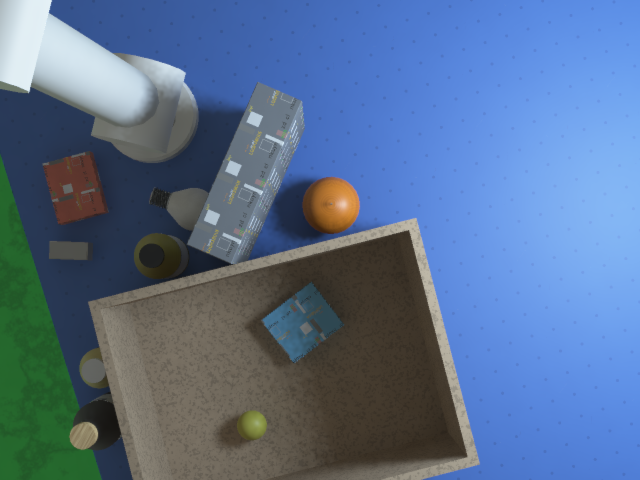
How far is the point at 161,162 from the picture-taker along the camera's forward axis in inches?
65.61

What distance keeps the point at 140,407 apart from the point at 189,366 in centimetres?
13.1

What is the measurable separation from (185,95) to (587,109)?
546mm

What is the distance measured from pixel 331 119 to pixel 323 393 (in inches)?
14.68

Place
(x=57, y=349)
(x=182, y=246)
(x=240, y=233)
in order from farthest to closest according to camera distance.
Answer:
(x=57, y=349) → (x=182, y=246) → (x=240, y=233)

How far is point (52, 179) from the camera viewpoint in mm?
1638

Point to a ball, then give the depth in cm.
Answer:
[251,425], 161.6 cm

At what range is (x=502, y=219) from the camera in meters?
1.665

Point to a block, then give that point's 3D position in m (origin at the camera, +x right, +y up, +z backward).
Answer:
(71, 250), at (-0.330, -0.014, -1.626)

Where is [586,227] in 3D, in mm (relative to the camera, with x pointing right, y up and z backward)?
(363, 17, -1665)

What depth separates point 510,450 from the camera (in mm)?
1658

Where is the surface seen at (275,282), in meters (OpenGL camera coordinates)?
(-0.060, -0.058, -1.660)

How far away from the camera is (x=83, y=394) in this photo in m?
1.659

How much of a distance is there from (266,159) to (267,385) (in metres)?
0.396

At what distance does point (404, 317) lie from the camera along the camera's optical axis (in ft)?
5.444

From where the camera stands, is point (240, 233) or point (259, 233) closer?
point (240, 233)

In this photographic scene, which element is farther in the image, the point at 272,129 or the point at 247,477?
the point at 247,477

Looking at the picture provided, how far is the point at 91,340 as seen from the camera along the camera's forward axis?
1661 millimetres

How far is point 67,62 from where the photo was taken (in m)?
1.213
